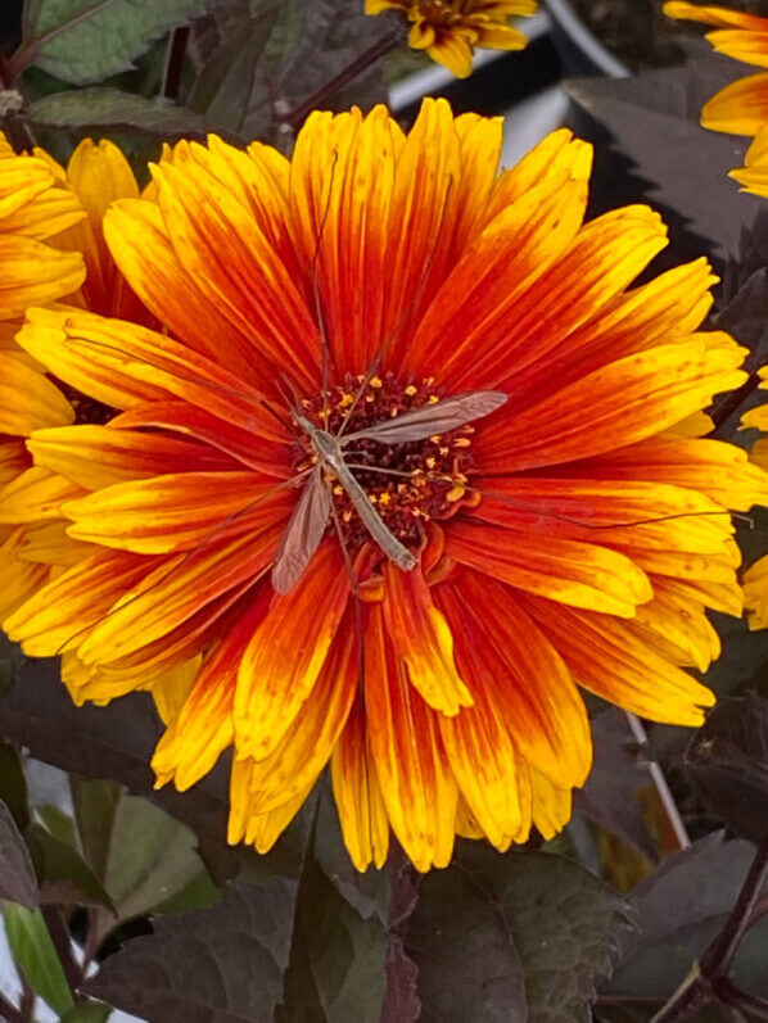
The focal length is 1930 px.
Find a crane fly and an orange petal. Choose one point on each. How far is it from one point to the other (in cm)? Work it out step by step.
Crane fly: at (337, 465), depth: about 18.5 cm
Orange petal: at (611, 407), depth: about 17.5 cm
Offset across the image: about 2.6 cm
Depth offset = 18.5 - 17.5 = 1.0 cm
Distance = sqrt(offset across the image^2 + depth offset^2) = sqrt(2.6^2 + 1.0^2) = 2.8 cm
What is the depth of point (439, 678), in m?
0.166
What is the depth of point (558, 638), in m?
0.176
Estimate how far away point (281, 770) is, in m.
0.168
